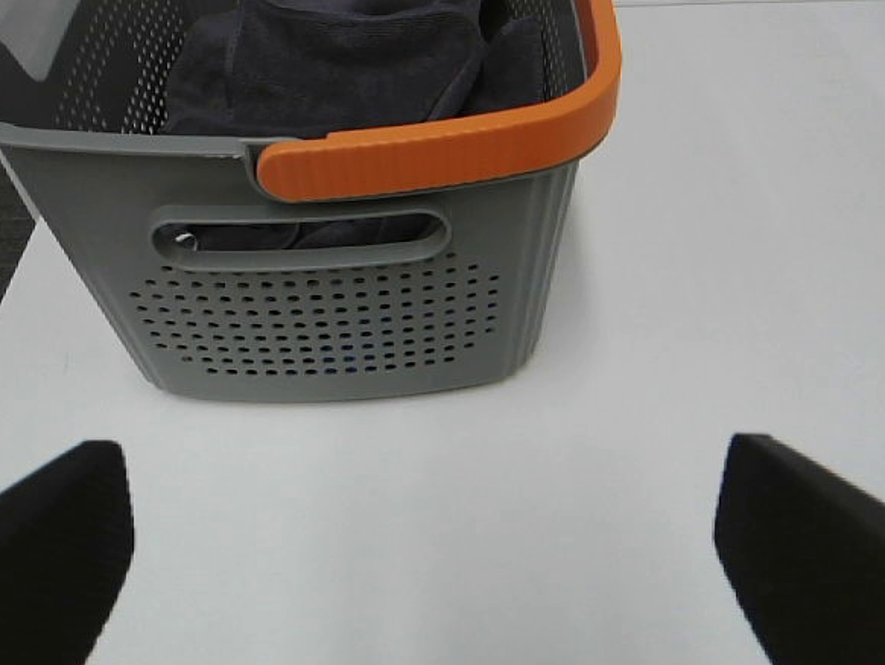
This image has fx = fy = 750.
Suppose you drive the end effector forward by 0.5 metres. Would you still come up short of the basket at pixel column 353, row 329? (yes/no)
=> No.
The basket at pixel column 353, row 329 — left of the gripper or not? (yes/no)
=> Yes.
